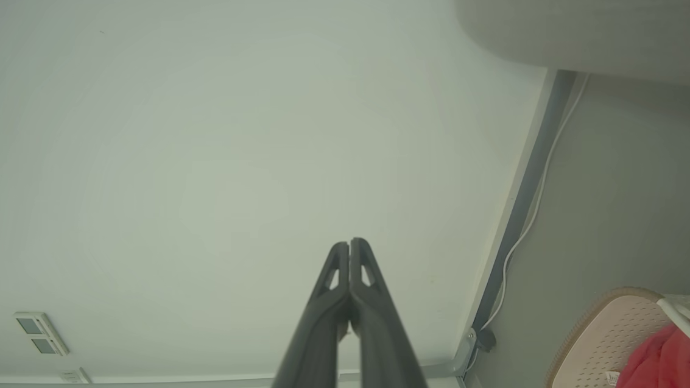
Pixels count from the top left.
Give me the direct distance from point (x=112, y=74) to point (x=611, y=206). I need it in mm. Answer in JSON. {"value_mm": 911}
Compute the depth of point (x=342, y=97) in camera coordinates. I need it in mm. Answer in JSON. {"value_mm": 606}
Point (x=619, y=105) — depth, in mm? Answer in JSON. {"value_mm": 512}
distance from camera to point (x=114, y=43), in mm? Answer in JSON. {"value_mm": 525}
Using depth, how far is point (x=676, y=336) from point (x=619, y=105), in mm? Answer in JSON. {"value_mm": 376}
what depth is point (x=112, y=74) at
I need it in mm. Answer in JSON. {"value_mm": 542}
depth of point (x=676, y=336)
I need it in mm. Answer in JSON. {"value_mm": 349}
